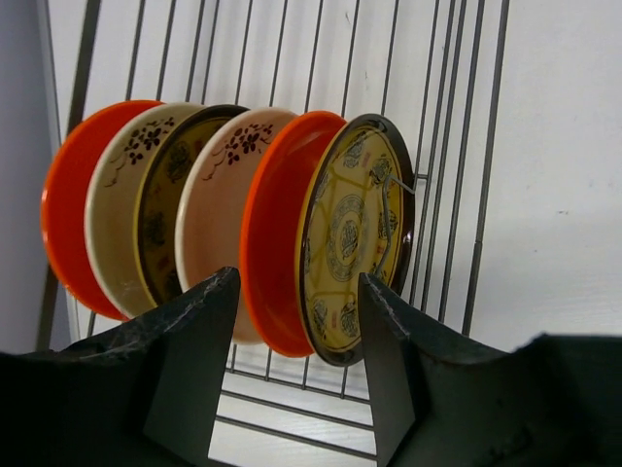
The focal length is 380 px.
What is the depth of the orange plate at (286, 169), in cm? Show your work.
True span ≈ 12.3 cm
Edge pixels: (268, 345), (302, 115)
Span in pixels = √((302 − 268)² + (345 − 115)²) = 232 px
Distance = focal length × true span / span in pixels = 380 × 12.3 / 232 = 20.1 cm
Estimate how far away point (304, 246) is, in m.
0.18
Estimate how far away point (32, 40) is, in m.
0.39
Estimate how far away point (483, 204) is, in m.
0.29
